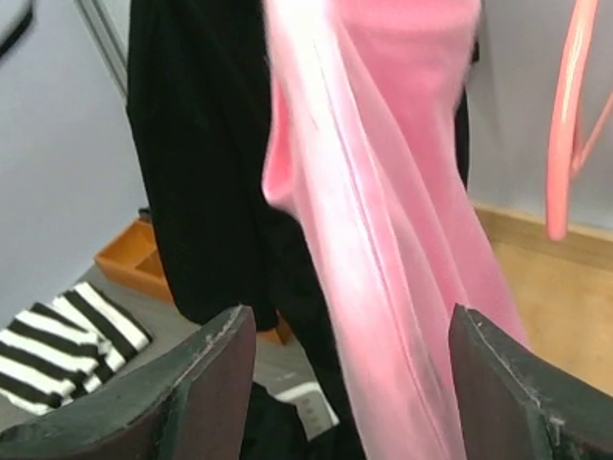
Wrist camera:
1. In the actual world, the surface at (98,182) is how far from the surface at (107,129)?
~9.0 centimetres.
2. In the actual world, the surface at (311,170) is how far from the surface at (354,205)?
~1.4 centimetres.
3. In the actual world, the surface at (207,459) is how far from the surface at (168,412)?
~2.3 centimetres.
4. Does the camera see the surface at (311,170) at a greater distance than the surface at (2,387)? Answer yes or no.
No.
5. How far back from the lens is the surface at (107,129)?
~105.3 centimetres.
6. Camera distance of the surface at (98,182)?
~105.4 centimetres.
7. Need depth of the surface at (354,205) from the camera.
~13.8 centimetres.
